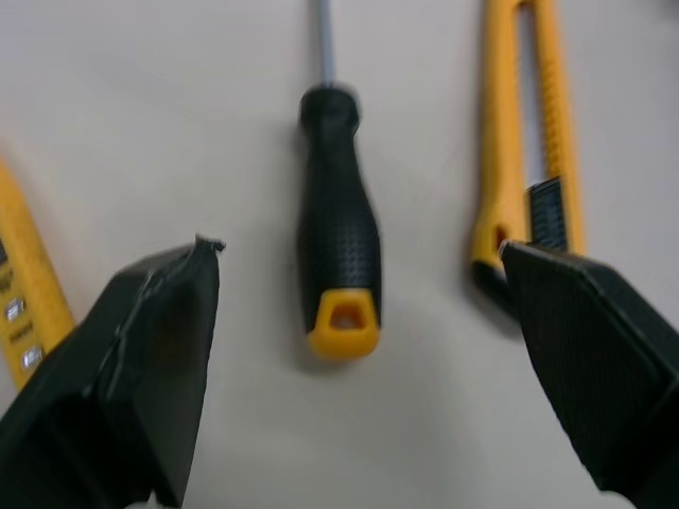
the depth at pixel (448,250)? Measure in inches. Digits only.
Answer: 5.1
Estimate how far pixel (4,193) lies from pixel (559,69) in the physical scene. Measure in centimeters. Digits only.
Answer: 19.0
